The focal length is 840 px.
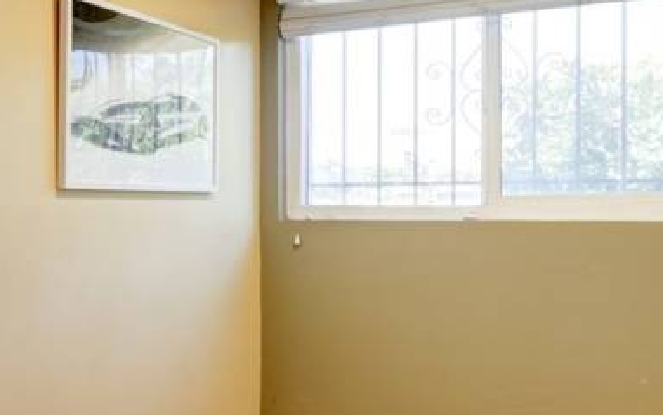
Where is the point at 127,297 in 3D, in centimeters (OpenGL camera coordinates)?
(-63, -28, -254)

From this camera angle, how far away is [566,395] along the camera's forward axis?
2.97 meters

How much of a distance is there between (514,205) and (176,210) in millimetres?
1185

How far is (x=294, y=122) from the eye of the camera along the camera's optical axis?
3393 mm

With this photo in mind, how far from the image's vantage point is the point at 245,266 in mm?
3283

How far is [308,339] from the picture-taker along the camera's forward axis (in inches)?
131

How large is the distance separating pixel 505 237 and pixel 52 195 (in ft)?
5.22

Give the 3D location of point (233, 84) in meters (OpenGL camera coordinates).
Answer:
(-0.38, 0.47, -3.18)

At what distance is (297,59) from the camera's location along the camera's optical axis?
339 centimetres

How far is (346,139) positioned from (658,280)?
1.19 meters

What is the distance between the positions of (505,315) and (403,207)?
528 mm

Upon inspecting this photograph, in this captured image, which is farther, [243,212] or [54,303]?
[243,212]

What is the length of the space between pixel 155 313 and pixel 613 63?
172 cm

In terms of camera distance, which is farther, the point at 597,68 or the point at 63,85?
the point at 597,68

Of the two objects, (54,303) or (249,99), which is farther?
(249,99)

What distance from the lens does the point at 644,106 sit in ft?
9.50

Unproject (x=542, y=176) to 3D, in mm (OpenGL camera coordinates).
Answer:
(717, 109, -3029)

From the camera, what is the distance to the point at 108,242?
8.05ft

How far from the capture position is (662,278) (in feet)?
9.43

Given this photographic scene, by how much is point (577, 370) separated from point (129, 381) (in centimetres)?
149

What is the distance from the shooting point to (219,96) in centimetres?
306
